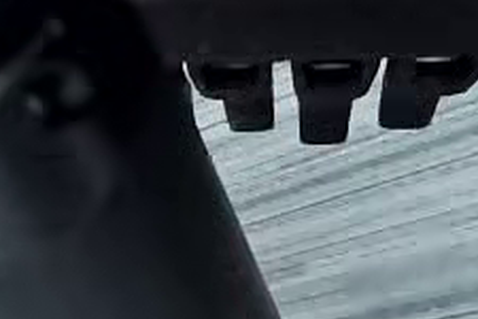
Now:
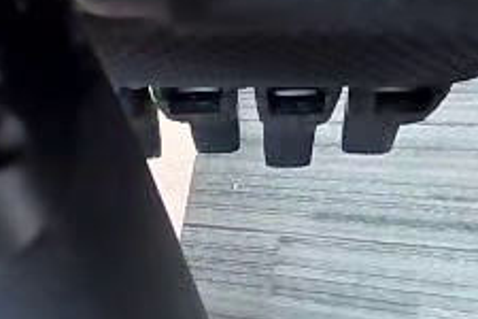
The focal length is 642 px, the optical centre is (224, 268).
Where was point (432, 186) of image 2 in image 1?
[278, 153]
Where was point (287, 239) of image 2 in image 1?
hidden
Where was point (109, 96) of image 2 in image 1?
on the gripper
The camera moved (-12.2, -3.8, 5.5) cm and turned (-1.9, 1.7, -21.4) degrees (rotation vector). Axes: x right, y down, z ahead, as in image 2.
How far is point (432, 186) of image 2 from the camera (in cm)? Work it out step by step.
In image 1: (278, 153)
Lens distortion: small
Corrected for the turn = (278, 153) rotated by (1.9, -1.7, 21.4) degrees = (302, 156)
Disparity in x = 302 − 432 = -130 px
Pixels from centre = 302 − 224 = 78 px
Depth = (focal length × move right − pixels from centre × move ahead) ÷ disparity = (642 × (-12.2) − 78 × 5.5) ÷ (-130) = (-7832.4 − 429) ÷ (-130) = -8261.4 ÷ (-130) = 63.5 cm
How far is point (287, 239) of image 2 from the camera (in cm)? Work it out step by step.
In image 1: hidden, so can't triangulate
Estimated depth ≈ 69.7 cm
